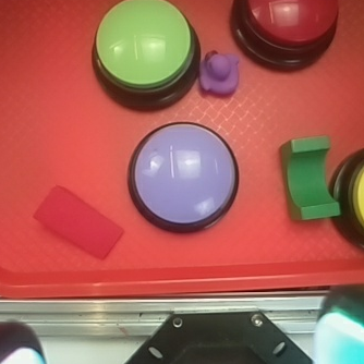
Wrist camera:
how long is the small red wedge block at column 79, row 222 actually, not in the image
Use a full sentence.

A ruler laid along the small red wedge block at column 79, row 222 would read about 0.063m.

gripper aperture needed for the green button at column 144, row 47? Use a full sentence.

A gripper closing on the green button at column 144, row 47 needs an opening of about 0.072m.

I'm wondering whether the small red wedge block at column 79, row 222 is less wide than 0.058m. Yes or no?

yes

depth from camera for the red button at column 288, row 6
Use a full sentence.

The range from the camera to the red button at column 288, row 6 is 0.258m.

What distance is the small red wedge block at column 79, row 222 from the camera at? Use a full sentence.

The depth at the small red wedge block at column 79, row 222 is 0.274m.

